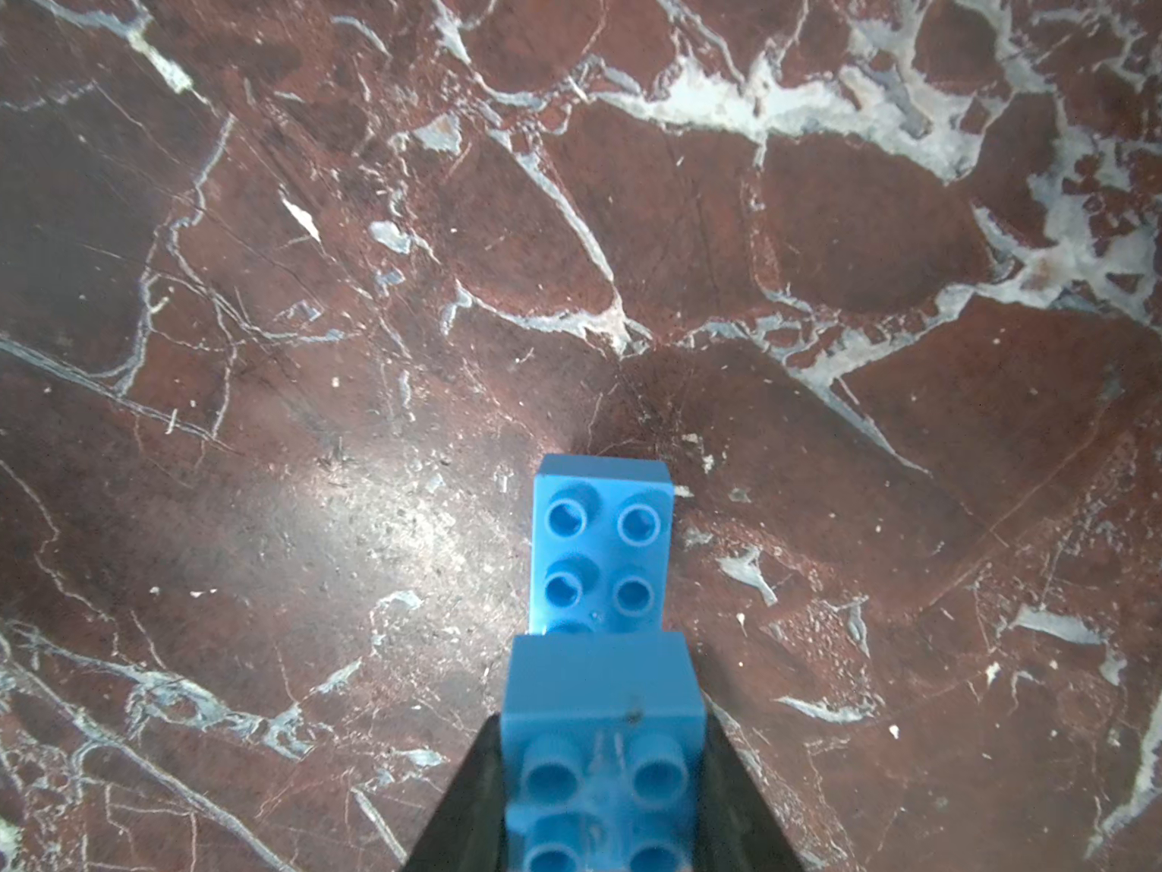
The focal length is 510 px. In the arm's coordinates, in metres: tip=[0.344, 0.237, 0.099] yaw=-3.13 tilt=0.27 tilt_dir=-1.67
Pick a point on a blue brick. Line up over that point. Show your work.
Blue brick: at (602, 501)
Going straight down, the gripper lands at: (600, 740)
Error right in the image: about 0.000 m
Error up in the image: about 0.035 m
Image right, in the arm's axes = (cos(yaw), sin(yaw)) = (cos(-3.13), sin(-3.13)) = (-1.000, -0.012)
Image up, in the arm's axes = (-sin(yaw), cos(yaw)) = (0.012, -1.000)
Move = error right * image right + error up * image up = 0.000 * (-1.000, -0.012) + 0.035 * (0.012, -1.000) = (0.000, -0.035) m
Target = tip + move = (0.344, 0.237) + (0.000, -0.035) = (0.344, 0.202) m
Length of the move = sqrt(0.000^2 + (-0.035)^2) = 0.035 m
Lined up before the move (within 0.02 m)? 0.035 >= 0.02, so no
